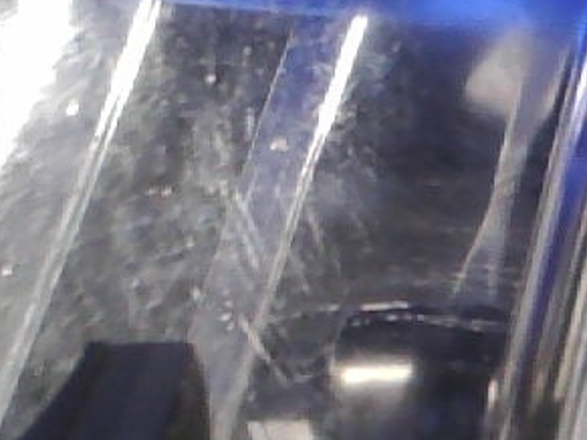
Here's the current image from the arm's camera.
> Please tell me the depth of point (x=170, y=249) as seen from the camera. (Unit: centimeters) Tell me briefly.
Roughly 28 cm.
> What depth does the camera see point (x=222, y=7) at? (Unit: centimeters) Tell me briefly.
29 cm from the camera.
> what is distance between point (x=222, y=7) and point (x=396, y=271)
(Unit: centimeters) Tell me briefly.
They're about 9 cm apart.
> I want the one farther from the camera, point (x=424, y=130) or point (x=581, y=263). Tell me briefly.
Point (x=424, y=130) is further.
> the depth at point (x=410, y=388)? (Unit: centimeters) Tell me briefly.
I'd say 27 cm.
